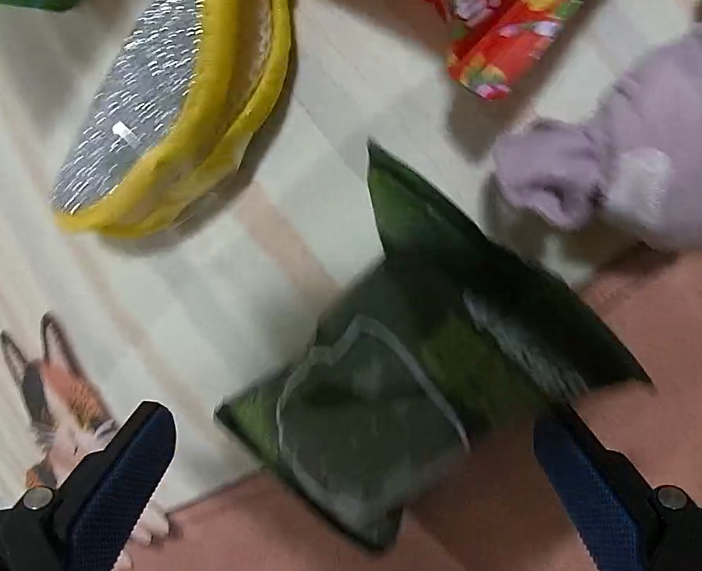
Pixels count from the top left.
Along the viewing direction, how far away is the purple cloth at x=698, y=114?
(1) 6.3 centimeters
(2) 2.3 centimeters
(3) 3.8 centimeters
1
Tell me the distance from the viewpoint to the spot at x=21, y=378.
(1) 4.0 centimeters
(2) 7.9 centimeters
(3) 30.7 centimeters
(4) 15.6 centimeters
4
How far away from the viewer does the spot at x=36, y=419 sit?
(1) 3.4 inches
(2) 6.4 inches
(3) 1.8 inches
2
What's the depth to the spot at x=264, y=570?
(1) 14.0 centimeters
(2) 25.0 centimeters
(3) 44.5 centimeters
1
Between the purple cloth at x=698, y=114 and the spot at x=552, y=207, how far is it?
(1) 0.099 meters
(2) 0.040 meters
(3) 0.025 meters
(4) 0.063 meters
2
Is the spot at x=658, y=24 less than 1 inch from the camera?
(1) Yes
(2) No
2
